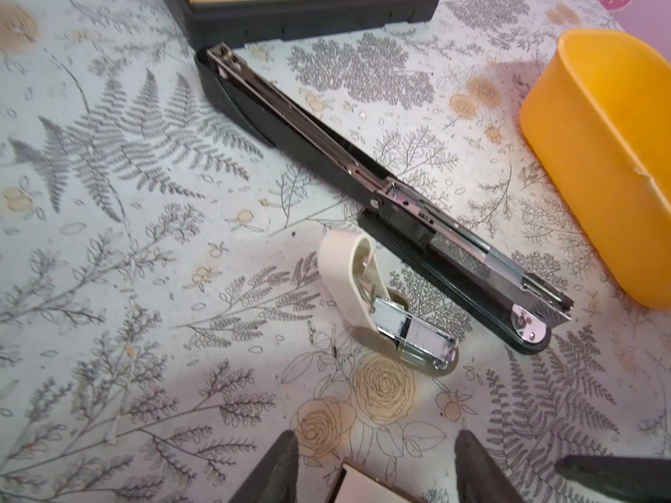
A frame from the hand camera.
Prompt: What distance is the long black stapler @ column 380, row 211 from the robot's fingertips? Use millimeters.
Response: about 135 millimeters

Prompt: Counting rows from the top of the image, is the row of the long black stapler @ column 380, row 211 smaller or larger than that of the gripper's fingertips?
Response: smaller

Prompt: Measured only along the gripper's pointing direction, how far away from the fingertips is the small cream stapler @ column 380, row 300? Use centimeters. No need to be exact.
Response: about 8 centimeters

